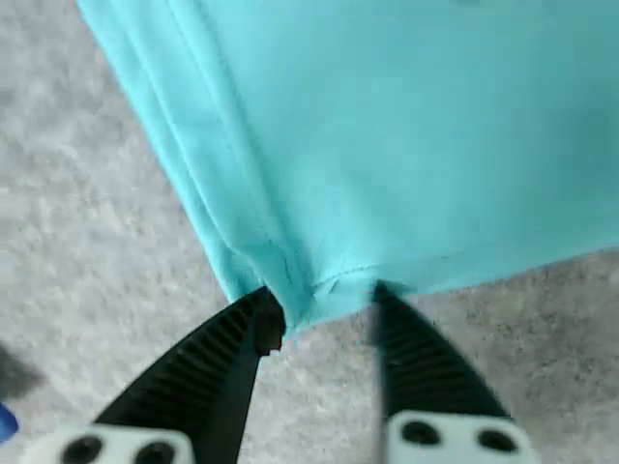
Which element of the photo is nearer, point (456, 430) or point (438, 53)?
point (456, 430)

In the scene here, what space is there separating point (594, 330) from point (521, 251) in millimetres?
48

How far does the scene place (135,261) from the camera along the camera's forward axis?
140mm

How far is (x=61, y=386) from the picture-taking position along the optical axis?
0.546ft

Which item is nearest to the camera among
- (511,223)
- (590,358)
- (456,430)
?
(456,430)

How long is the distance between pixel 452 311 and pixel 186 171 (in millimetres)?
99

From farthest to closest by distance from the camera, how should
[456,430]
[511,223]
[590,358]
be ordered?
[590,358]
[511,223]
[456,430]

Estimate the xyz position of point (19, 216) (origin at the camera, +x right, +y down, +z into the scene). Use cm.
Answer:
(-8.4, -0.3, 13.3)

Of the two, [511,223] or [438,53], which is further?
[511,223]

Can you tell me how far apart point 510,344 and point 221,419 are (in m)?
0.12

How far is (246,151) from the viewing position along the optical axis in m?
0.12

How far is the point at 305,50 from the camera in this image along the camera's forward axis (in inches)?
4.32

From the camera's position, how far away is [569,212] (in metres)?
0.13

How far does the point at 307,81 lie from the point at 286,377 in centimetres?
10.7

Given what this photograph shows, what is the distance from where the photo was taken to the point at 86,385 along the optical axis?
166mm

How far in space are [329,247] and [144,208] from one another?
0.06 metres

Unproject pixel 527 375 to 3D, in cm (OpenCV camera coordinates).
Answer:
(8.6, 5.5, 16.5)

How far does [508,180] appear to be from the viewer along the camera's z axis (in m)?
0.13

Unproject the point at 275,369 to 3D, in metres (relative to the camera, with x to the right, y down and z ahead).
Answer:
(-0.008, 0.053, 0.163)

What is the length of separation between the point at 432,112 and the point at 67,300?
0.424ft

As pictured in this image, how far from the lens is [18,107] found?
118 millimetres

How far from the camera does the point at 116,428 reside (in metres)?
0.08
